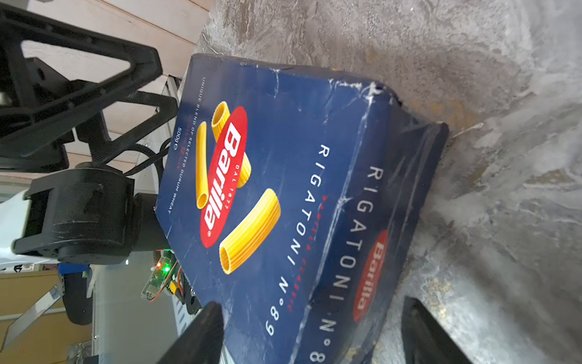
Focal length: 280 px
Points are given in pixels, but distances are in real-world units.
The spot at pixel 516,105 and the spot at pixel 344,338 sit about 125 mm from each other.
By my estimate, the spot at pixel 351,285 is 113 mm from the camera.
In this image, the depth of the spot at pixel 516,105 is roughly 121 mm.
